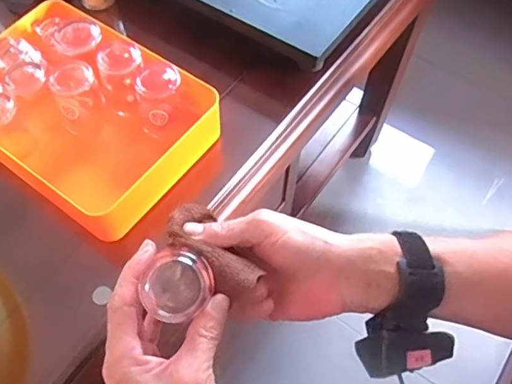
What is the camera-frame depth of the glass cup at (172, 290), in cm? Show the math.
Opposite edges: (176, 247), (176, 324)
Actual size across the line of sight ≈ 5.6 cm
Size in the image = 324 − 247 = 77 px
Focal length ≈ 500 px
Depth = focal length × actual size / size in the image = 500 × 5.6 / 77 = 36.4 cm
